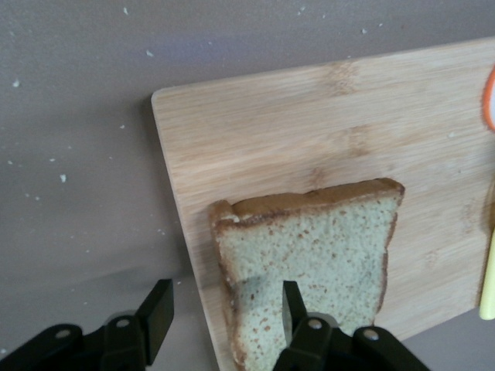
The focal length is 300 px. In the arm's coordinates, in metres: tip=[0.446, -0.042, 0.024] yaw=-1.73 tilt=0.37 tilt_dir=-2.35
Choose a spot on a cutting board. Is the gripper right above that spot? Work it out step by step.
Cutting board: at (310, 124)
Spot straight below the gripper: (229, 294)
Gap right in the image ≈ 0.053 m
Gap up in the image ≈ 0.088 m
Image right, in the arm's axes = (cos(yaw), sin(yaw)) = (cos(-1.73), sin(-1.73)) = (-0.159, -0.987)
Image up, in the arm's axes = (-sin(yaw), cos(yaw)) = (0.987, -0.159)
Move = gap right * image right + gap up * image up = 0.053 * (-0.159, -0.987) + 0.088 * (0.987, -0.159) = (0.078, -0.066) m
Goal = tip + move = (0.446, -0.042) + (0.078, -0.066) = (0.524, -0.108) m
Length of the move = sqrt(0.078^2 + (-0.066)^2) = 0.102 m
Lined up (within 0.02 m)? 0.102 >= 0.02, so no
